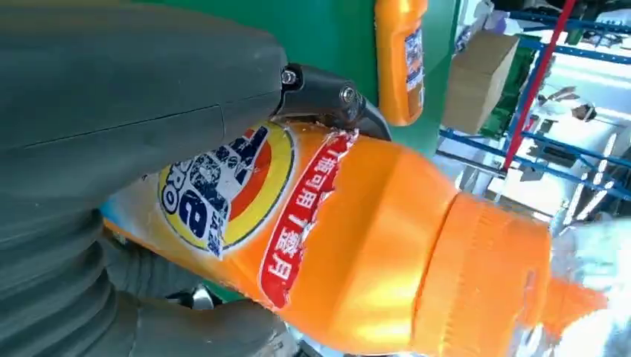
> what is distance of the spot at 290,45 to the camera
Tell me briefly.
From the lens, the spot at 290,45 is about 0.360 m away.
